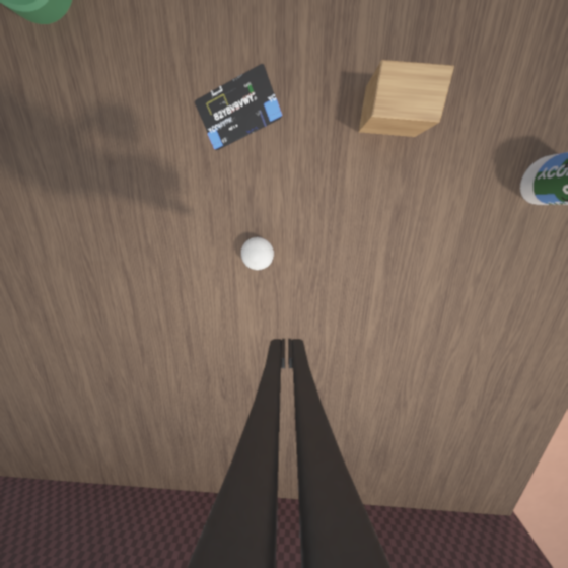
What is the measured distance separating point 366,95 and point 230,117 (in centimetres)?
14.7

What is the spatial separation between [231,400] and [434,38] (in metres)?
0.529

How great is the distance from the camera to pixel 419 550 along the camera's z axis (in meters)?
0.402

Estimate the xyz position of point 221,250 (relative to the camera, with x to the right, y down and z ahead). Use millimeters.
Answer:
(-84, -46, 313)

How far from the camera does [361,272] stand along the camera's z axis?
1.024ft

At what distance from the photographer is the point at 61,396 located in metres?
0.413

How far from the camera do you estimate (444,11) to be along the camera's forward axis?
0.225 m

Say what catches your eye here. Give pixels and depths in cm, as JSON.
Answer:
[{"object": "card", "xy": [238, 108], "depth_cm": 25.9}, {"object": "ball", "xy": [257, 254], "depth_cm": 27.2}, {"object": "block", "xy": [405, 97], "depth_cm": 20.8}]

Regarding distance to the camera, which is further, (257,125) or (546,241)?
(546,241)

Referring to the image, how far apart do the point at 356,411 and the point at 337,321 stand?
0.567 feet

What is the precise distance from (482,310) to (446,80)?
0.911ft

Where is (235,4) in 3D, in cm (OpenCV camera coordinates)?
(-4.8, -27.9, 23.2)

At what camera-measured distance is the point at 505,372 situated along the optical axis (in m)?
0.349

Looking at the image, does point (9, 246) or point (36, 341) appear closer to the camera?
point (9, 246)

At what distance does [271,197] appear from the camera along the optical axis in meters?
0.288

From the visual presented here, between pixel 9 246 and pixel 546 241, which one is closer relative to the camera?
pixel 546 241

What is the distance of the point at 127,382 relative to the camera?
0.395m

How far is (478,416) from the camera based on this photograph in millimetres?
378
